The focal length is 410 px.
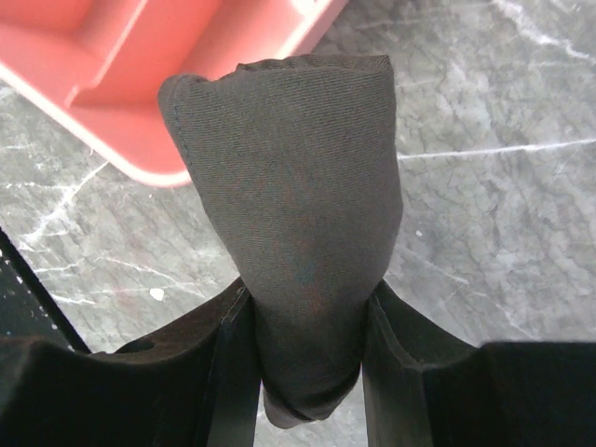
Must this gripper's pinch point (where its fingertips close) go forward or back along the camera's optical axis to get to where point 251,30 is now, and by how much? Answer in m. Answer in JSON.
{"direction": "forward", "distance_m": 0.078}

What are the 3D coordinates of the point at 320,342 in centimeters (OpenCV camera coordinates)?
(0.6, 3.2, 10.9)

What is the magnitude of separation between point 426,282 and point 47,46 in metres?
0.252

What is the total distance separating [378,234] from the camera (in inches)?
3.94

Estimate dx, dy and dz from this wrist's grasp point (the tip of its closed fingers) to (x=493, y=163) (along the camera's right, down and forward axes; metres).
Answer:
(0.110, -0.054, 0.082)

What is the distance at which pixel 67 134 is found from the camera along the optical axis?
265 mm

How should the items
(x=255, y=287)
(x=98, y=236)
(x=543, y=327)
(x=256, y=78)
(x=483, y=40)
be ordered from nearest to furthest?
1. (x=256, y=78)
2. (x=255, y=287)
3. (x=483, y=40)
4. (x=543, y=327)
5. (x=98, y=236)

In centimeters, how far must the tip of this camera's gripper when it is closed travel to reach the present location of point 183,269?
15.5

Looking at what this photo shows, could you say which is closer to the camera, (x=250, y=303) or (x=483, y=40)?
(x=250, y=303)

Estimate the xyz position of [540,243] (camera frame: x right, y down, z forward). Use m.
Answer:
(0.152, 0.013, 0.240)

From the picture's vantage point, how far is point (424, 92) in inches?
8.93

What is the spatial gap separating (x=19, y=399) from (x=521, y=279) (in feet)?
0.890

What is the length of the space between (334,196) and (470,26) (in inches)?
7.18

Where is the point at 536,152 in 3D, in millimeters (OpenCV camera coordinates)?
(141, -42, 226)

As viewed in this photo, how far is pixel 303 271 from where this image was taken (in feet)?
0.321

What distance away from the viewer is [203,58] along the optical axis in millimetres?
229

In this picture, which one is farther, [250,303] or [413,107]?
[413,107]

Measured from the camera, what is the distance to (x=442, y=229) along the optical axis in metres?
0.247

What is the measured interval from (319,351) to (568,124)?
207 millimetres

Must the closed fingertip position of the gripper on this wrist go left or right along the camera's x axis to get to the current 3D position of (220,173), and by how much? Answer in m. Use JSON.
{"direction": "left", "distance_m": 0.023}

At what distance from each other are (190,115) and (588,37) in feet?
0.760

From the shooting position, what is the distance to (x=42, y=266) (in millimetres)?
294

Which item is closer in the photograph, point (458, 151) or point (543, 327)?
point (458, 151)

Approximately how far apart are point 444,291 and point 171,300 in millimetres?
186

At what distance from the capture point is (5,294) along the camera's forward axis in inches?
11.94

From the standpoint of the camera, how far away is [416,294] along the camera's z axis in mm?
261

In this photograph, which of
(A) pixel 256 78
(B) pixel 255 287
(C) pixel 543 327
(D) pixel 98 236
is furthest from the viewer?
(D) pixel 98 236
